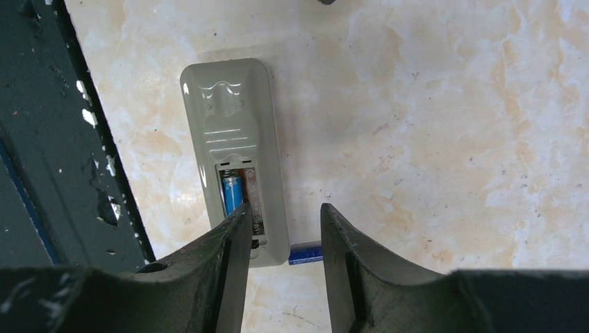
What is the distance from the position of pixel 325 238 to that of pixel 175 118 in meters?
0.119

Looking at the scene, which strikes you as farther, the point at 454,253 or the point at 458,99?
the point at 454,253

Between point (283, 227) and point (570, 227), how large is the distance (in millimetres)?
209

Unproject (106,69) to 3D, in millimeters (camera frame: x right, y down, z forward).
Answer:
(-111, -59, 175)

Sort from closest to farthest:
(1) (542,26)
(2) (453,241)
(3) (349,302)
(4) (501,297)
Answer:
(4) (501,297) < (3) (349,302) < (1) (542,26) < (2) (453,241)

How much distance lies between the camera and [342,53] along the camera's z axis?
6.87 inches

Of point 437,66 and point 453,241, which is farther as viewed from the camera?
point 453,241

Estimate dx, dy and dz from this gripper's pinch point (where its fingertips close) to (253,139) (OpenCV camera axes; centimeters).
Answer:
(-1.9, -3.7, 1.9)

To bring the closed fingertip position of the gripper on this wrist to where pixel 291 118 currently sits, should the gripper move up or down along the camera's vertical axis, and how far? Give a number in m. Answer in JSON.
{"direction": "up", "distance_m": 0.052}

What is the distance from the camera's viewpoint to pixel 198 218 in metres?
0.207

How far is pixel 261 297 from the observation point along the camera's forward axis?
23.0 cm

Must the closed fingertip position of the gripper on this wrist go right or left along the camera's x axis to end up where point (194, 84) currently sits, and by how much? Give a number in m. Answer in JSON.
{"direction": "left", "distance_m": 0.049}

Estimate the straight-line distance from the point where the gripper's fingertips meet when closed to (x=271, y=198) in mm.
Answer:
33

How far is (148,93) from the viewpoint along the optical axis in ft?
0.589

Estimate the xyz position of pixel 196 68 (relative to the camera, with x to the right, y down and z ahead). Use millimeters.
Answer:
(-52, -53, 157)

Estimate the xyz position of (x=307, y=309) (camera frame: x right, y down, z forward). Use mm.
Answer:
(10, 111, 234)

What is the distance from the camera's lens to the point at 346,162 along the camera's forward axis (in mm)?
196

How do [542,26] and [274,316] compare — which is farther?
[274,316]

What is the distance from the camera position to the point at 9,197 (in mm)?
191

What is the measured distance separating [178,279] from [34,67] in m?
0.186

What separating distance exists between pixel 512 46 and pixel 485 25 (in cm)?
2.2

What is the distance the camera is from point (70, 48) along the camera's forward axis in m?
0.170

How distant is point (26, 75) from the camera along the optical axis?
0.566 feet

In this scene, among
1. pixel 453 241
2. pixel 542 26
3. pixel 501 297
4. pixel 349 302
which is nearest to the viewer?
pixel 501 297

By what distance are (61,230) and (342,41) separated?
22.4 cm

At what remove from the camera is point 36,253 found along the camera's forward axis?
0.204m

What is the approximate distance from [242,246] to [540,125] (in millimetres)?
202
